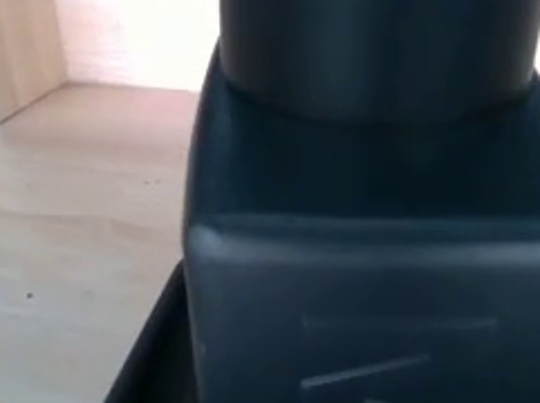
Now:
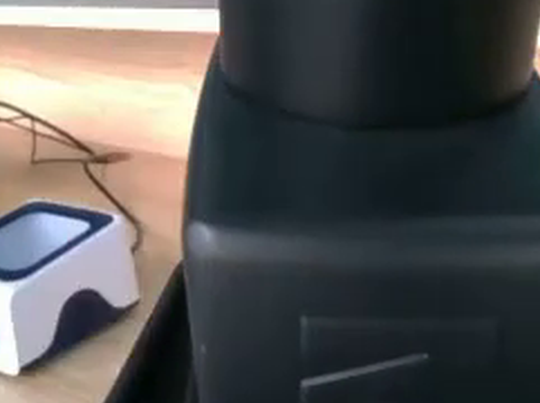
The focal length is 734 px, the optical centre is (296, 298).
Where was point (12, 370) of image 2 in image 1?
out of view
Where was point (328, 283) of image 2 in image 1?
on the gripper
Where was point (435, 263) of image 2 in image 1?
on the gripper
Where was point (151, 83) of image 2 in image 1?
out of view
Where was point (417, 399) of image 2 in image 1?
on the gripper
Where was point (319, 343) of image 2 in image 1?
on the gripper
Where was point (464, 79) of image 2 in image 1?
on the gripper
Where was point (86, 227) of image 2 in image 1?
out of view
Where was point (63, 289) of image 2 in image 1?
out of view
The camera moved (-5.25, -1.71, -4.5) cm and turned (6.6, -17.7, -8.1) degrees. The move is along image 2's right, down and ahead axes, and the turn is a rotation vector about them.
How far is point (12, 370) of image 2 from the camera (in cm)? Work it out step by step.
Same point in image 1: out of view, so can't triangulate
Depth by eye ≈ 43.9 cm
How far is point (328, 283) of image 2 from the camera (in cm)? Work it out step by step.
Same point in image 1: it moves with the camera, so can't triangulate
Depth by eye ≈ 6.2 cm
